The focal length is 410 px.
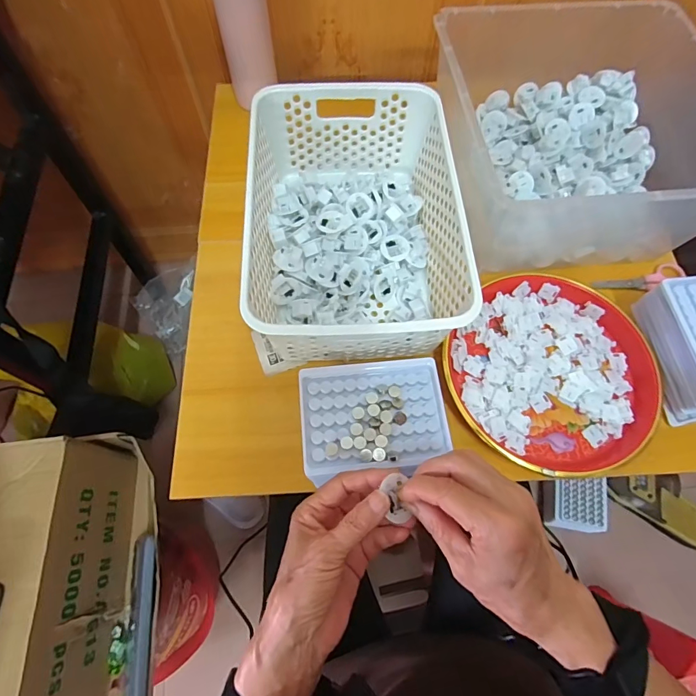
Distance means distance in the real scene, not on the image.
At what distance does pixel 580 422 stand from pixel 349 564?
0.28 m

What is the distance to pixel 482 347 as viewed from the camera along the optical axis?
17.98 inches

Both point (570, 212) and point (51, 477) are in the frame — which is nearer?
point (51, 477)

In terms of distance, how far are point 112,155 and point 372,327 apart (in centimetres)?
74.1

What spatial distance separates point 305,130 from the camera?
49.9 cm

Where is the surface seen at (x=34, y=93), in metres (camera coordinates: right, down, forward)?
(-0.433, -0.351, 0.572)

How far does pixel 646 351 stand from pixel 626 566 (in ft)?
2.04

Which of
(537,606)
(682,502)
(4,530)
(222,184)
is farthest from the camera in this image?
(682,502)

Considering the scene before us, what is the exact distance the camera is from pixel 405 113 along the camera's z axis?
1.595 ft

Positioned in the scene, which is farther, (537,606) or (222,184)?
(222,184)

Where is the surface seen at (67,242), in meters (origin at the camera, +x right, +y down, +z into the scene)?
(-0.723, -0.273, 1.068)

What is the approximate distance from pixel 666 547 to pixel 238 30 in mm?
1142

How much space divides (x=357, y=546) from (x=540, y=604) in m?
0.12

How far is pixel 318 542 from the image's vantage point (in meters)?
0.27

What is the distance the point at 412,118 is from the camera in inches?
19.27

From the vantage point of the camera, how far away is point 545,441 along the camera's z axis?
0.42m

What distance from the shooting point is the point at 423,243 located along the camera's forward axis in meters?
0.47

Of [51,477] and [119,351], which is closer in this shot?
[51,477]

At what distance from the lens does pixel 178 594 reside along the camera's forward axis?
593mm

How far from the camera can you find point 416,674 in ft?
1.13

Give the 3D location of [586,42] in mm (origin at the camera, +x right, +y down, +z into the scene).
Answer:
(333, -426, 576)

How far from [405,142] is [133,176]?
0.63m

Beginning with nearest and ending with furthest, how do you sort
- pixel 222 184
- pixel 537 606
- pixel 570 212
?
pixel 537 606
pixel 570 212
pixel 222 184
